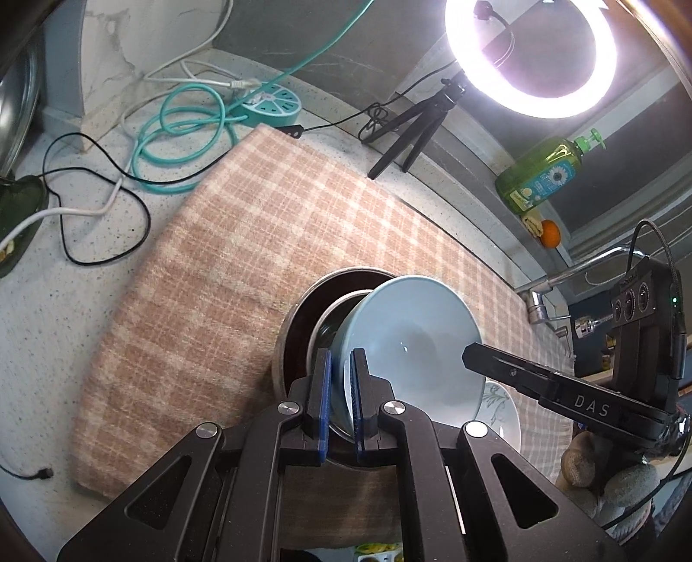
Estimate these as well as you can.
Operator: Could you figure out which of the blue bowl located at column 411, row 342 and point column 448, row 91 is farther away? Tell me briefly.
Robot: Point column 448, row 91 is further away.
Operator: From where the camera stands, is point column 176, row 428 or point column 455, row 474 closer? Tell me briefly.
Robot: Point column 455, row 474 is nearer the lens.
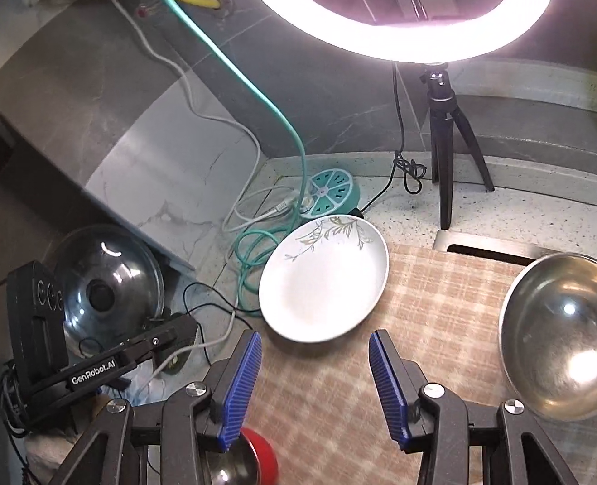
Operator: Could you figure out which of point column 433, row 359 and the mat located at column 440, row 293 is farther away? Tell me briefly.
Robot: The mat located at column 440, row 293 is further away.
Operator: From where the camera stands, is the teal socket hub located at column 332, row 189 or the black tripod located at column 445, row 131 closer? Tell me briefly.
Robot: The black tripod is nearer the lens.
